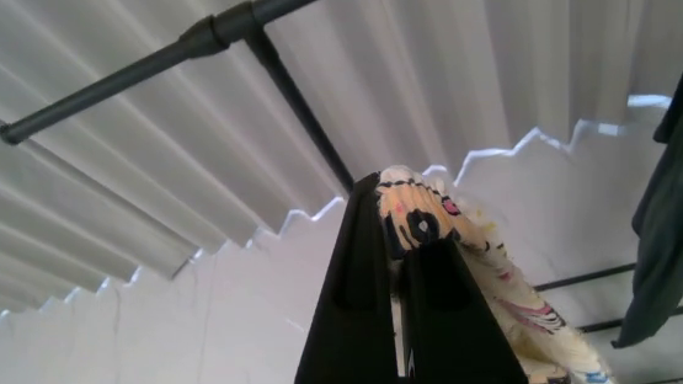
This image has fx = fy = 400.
**Question:** Find the distance between the spot at pixel (556,60) and the camera. A rough figure will do.
**Answer:** About 4 ft.

**Question:** Find the distance between the spot at pixel (615,334) and the camera. A rough figure will do.
**Answer:** About 3 ft.

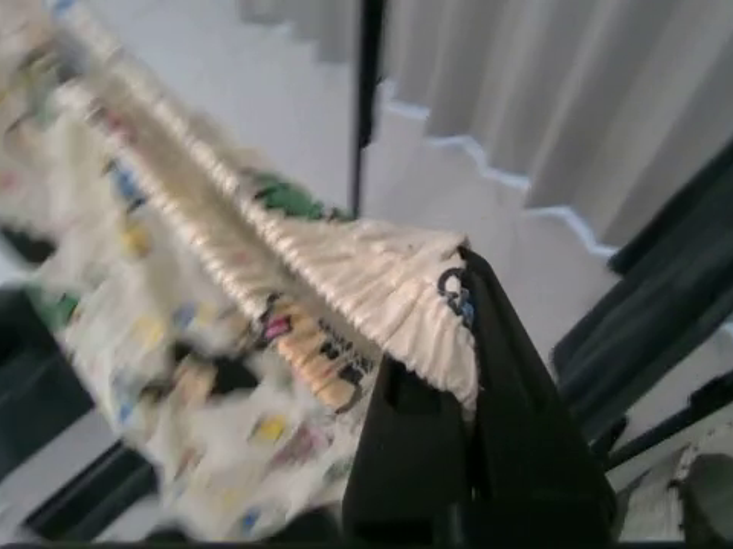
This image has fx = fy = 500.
**Question:** Find the distance between the spot at pixel (590,160) and the camera. A rough figure will do.
**Answer:** About 4 ft.

**Question:** Find the distance between the spot at pixel (547,241) and the camera. A rough figure will do.
**Answer:** About 5 ft.

